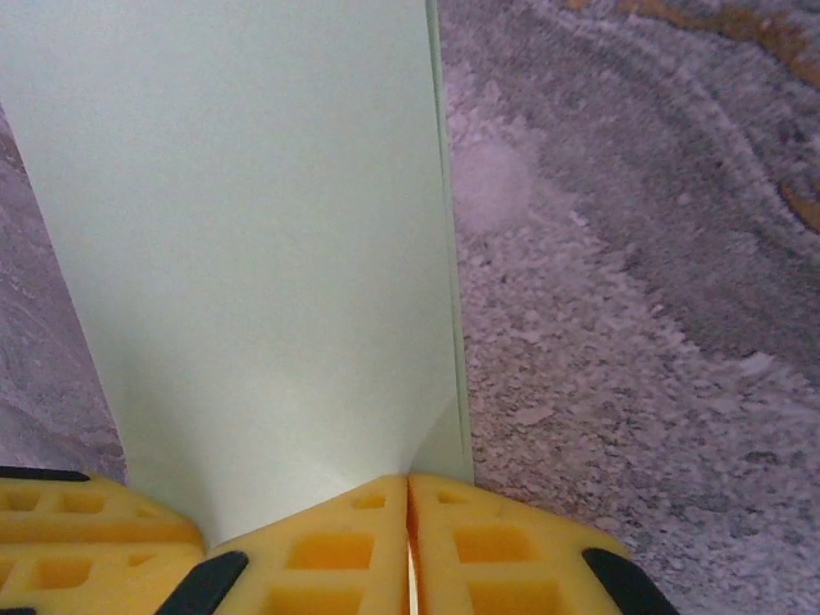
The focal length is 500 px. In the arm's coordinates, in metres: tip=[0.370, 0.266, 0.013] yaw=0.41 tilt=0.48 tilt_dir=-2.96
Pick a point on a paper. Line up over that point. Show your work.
Paper: at (235, 160)
Where the gripper would land: (417, 497)
Error right in the picture ≈ -0.031 m
Error up in the picture ≈ 0.061 m
Picture right, in the arm's axes = (cos(yaw), sin(yaw)) = (cos(0.41), sin(0.41)) = (0.917, 0.399)
Picture up, in the arm's axes = (-sin(yaw), cos(yaw)) = (-0.399, 0.917)
Move = error right × picture right + error up × picture up = -0.031 × (0.917, 0.399) + 0.061 × (-0.399, 0.917) = (-0.053, 0.044) m
Goal = tip + move = (0.370, 0.266) + (-0.053, 0.044) = (0.317, 0.310) m
Length of the move = √((-0.053)² + 0.044²) = 0.069 m
Lined up to begin with (within 0.02 m)? 0.069 ≥ 0.02, so no
